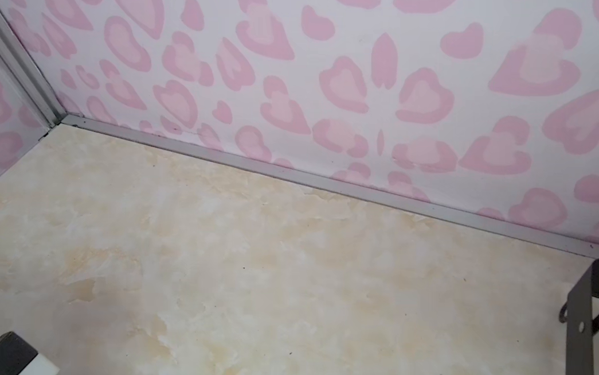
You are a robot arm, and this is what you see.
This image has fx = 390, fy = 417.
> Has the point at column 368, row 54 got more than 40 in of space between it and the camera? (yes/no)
no
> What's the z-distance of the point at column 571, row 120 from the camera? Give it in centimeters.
~34.8 cm
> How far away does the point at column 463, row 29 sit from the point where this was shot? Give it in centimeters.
~34.2 cm
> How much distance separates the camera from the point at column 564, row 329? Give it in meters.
~0.344 m
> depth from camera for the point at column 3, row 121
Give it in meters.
~0.676 m
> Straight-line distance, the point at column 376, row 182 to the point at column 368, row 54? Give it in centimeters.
~16.5 cm
